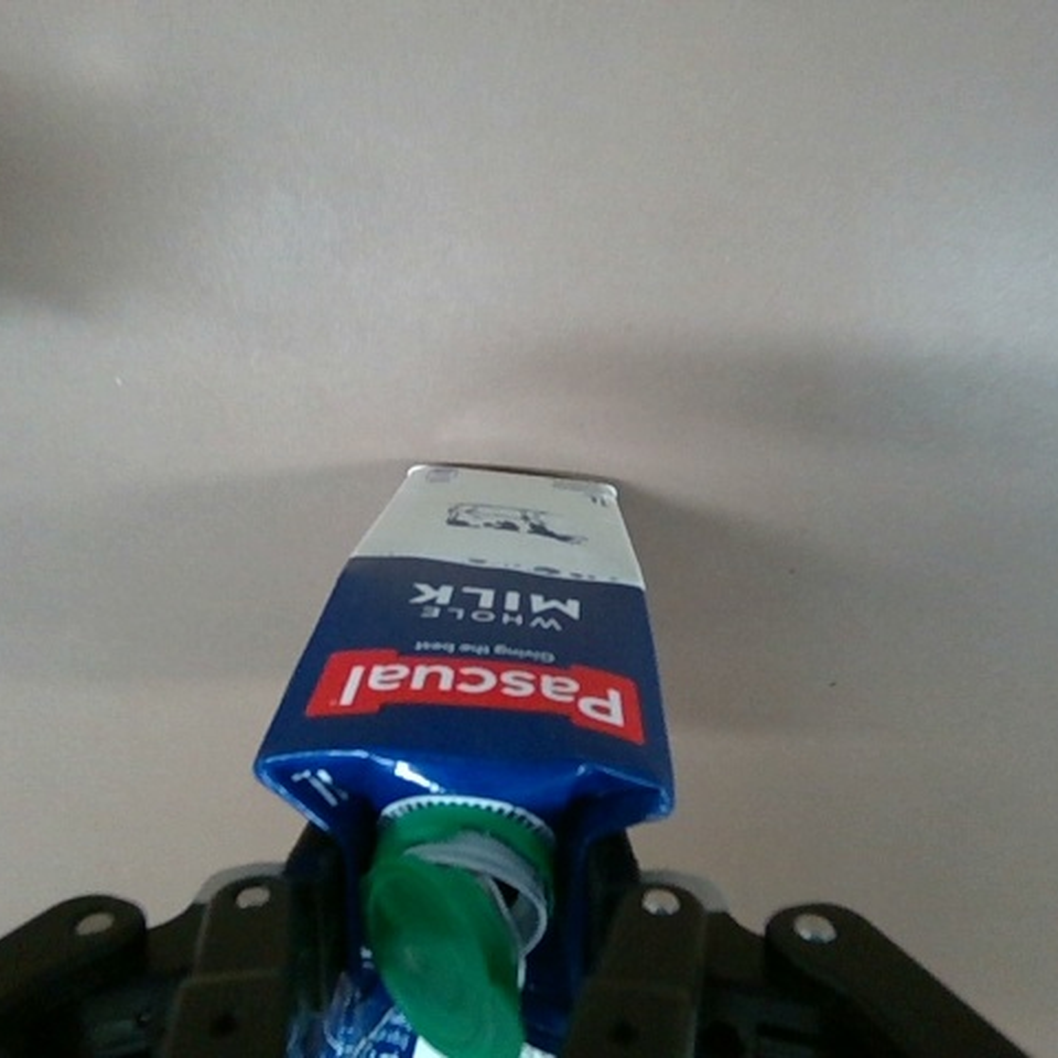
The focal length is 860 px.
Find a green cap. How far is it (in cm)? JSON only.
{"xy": [441, 937], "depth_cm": 12.8}
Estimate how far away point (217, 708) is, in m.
0.359
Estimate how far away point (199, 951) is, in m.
0.104
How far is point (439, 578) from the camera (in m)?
0.202
